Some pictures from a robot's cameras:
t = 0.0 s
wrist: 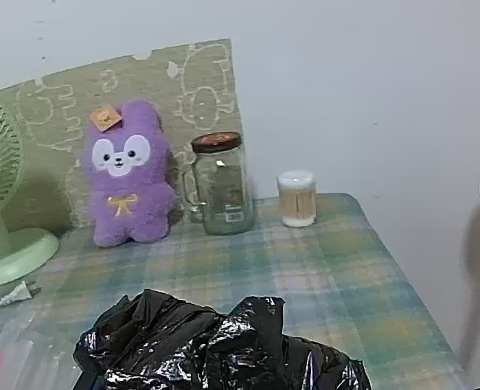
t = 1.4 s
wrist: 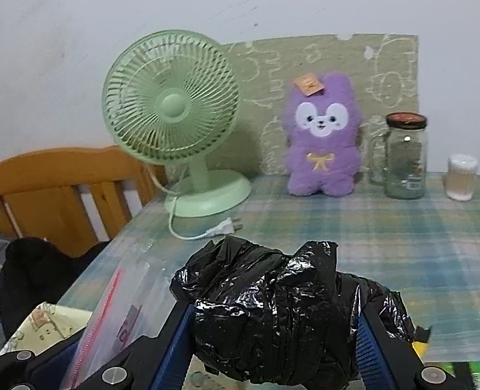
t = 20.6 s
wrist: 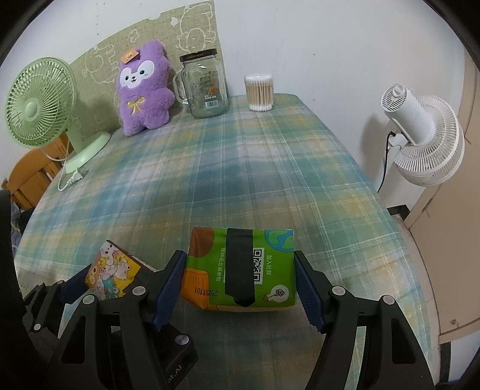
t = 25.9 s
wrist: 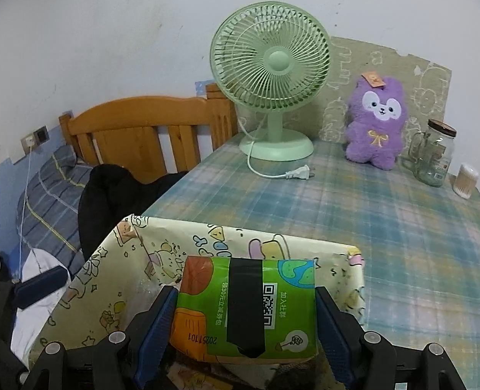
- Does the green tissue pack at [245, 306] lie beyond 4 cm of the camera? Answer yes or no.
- yes
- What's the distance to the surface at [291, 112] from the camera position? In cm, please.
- 58.9 cm
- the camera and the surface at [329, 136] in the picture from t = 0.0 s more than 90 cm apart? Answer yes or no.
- no
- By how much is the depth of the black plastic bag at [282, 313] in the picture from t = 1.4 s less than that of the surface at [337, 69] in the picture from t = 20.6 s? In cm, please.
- 23.5 cm
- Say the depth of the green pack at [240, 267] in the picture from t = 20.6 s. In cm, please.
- 10.8 cm
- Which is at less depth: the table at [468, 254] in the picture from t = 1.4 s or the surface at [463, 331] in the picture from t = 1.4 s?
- the surface at [463, 331] in the picture from t = 1.4 s
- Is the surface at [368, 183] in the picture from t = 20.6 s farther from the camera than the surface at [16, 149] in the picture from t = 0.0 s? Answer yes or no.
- no
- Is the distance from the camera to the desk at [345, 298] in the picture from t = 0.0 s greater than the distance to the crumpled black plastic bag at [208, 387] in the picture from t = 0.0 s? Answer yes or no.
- yes
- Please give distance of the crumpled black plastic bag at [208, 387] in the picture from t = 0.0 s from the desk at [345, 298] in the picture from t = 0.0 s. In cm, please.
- 37.5 cm
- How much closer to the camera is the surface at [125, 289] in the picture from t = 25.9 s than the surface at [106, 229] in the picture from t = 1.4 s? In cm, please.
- 72.8 cm
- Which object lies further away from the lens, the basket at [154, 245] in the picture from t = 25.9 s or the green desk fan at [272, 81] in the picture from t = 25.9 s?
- the green desk fan
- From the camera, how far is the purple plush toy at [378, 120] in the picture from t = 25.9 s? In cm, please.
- 41.9 cm
